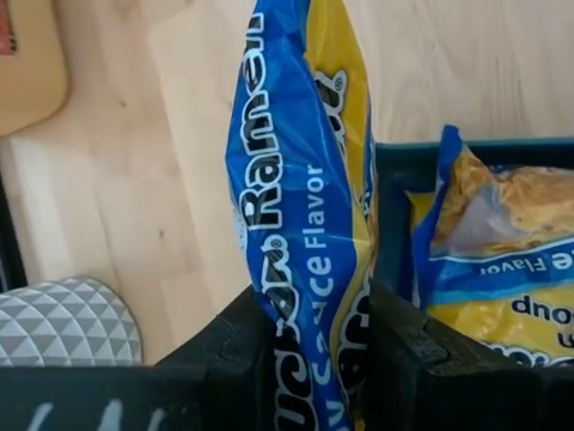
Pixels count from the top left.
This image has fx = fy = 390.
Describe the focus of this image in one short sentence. The image is slightly soft, but the large lettering on the packaging is still readable.
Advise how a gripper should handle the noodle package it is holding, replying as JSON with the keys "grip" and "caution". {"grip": "gentle but secure", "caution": "avoid squeezing hard, since the dry noodles inside can break and the wrapper can tear"}
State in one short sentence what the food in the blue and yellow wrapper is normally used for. It is normally cooked in hot water to make a quick noodle meal.
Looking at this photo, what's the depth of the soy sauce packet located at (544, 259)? 144 millimeters.
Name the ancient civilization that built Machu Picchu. The Inca
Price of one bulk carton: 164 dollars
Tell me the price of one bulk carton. 164 dollars
